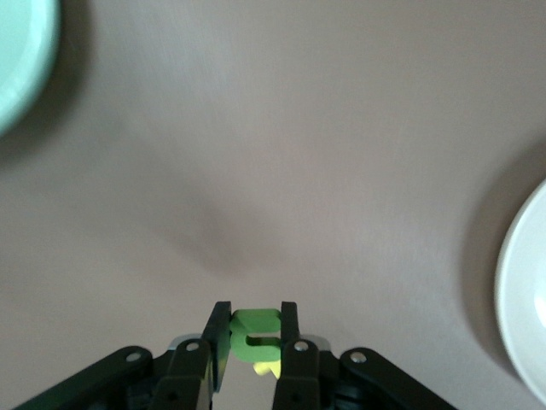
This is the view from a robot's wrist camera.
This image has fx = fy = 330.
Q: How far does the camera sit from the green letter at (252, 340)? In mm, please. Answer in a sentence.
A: From the viewpoint of this photo, the green letter at (252, 340) is 151 mm away.
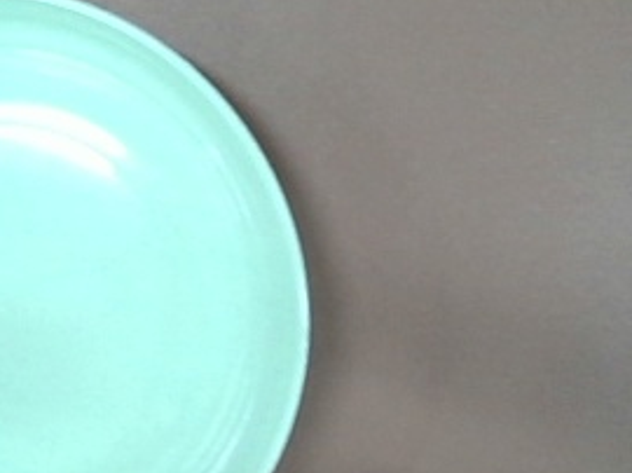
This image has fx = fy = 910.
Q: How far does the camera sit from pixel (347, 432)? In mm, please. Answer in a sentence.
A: From the viewpoint of this photo, pixel (347, 432) is 298 mm away.
